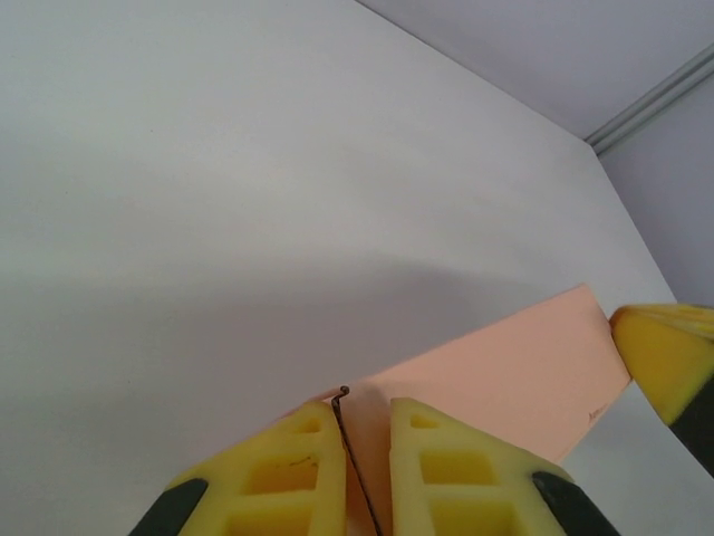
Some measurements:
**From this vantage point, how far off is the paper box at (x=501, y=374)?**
11.7 cm, roughly.

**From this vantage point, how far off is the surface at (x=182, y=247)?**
19.1 cm, roughly.

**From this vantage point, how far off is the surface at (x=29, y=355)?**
14.1 cm, roughly.

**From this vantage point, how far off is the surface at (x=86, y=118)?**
19.5 cm, roughly.

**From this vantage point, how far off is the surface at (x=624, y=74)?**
61.1 cm, roughly.

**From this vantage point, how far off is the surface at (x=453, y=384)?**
10.5 cm, roughly.

